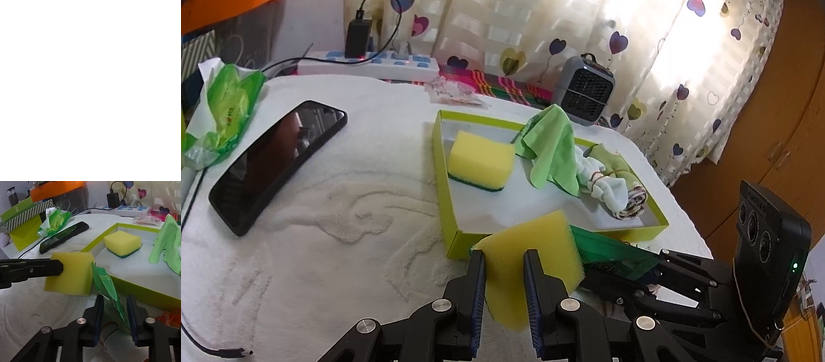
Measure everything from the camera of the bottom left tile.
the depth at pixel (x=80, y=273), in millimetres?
124 mm
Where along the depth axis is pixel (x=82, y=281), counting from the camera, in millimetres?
121 mm
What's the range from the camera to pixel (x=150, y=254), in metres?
0.181 m
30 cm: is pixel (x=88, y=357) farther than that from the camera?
No
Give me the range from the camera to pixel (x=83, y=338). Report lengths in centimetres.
6.8 cm
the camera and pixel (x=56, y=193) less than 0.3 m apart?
No
